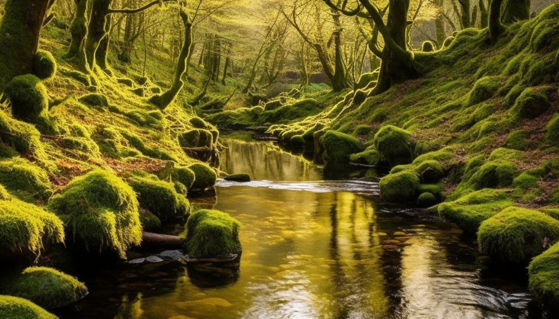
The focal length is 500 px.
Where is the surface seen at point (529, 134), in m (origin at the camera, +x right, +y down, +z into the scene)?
(5.35, -0.54, 10.93)

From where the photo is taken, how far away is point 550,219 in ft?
23.6

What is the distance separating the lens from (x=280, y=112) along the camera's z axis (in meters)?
35.1

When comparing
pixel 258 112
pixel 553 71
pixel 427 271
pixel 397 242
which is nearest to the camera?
pixel 427 271

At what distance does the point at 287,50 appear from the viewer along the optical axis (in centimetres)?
4592

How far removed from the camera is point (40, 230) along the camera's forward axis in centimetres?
549

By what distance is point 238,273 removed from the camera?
7.03 meters

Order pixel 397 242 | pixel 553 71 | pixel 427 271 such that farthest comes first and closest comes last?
pixel 553 71 → pixel 397 242 → pixel 427 271

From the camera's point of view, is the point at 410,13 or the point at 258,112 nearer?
the point at 410,13

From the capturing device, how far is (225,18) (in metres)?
29.7

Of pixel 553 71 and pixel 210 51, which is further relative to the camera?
pixel 210 51

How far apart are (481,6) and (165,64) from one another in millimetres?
25051

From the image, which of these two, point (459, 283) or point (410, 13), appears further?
point (410, 13)

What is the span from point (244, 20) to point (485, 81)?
21032 millimetres

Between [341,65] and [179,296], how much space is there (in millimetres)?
27714

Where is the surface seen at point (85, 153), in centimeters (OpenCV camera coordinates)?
(-357, -11, 908)

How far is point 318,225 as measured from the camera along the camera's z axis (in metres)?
9.78

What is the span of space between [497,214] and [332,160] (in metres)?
11.2

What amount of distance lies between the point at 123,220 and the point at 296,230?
360 centimetres

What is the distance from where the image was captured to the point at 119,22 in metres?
23.5

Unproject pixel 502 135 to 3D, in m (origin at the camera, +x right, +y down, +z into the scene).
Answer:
(5.17, -0.56, 11.83)

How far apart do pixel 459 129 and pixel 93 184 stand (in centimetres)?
1058

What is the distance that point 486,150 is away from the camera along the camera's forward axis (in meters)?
11.7
